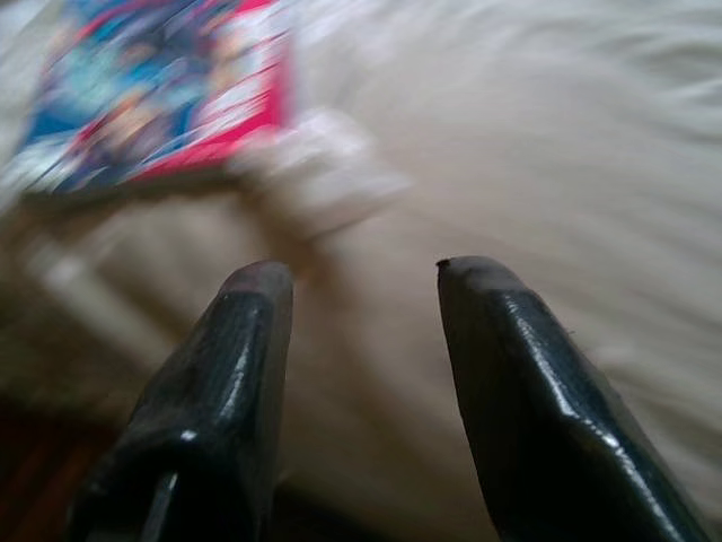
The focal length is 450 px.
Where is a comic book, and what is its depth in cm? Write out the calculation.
Pixel: (159, 87)
Edge pixels: (36, 97), (290, 97)
Size in pixels = 290 − 36 = 254 px
True size ≈ 17.1 cm
Depth = focal length × true size ÷ size in pixels = 450 × 17.1 ÷ 254 = 30.3 cm
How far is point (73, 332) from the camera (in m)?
0.278
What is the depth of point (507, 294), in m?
0.074
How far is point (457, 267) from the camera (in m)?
0.093
